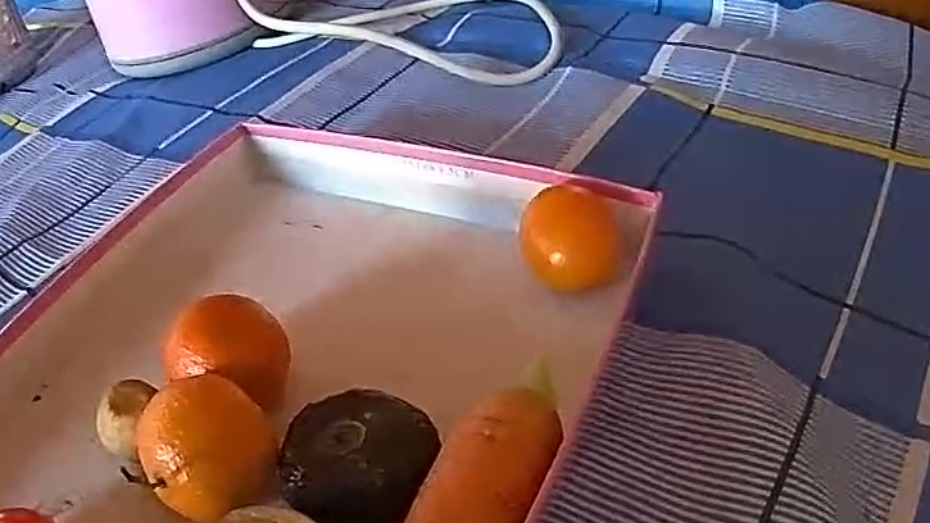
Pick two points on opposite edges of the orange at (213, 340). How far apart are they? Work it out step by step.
Physical size ≈ 3.9 cm
Opposite edges: (171, 327), (290, 364)
Size in pixels = √((290 - 171)² + (364 - 327)²) = 125 px
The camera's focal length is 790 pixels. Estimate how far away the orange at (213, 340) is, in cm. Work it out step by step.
Depth = focal length × physical size / size in pixels = 790 × 3.9 / 125 = 24.6 cm
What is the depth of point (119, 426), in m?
0.228
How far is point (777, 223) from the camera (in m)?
0.291
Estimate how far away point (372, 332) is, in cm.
27.4
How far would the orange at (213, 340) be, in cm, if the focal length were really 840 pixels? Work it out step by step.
Depth = focal length × physical size / size in pixels = 840 × 3.9 / 125 = 26.2 cm
